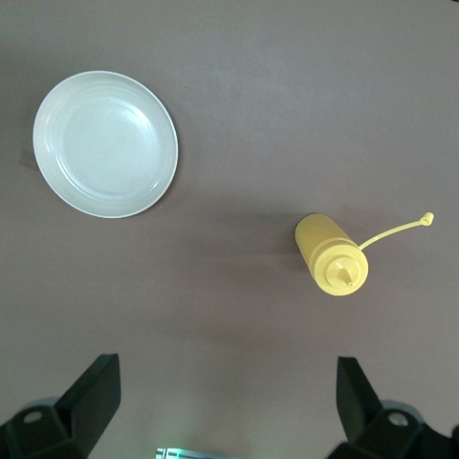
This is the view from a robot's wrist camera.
How far is it, along the gripper's heading, from the fingertips to the yellow squeeze bottle?
Answer:
24.0 cm along the approach axis.
how far is the yellow squeeze bottle off the gripper centerline, left or right?
Answer:
10.2 cm to the right to line up with the yellow squeeze bottle.
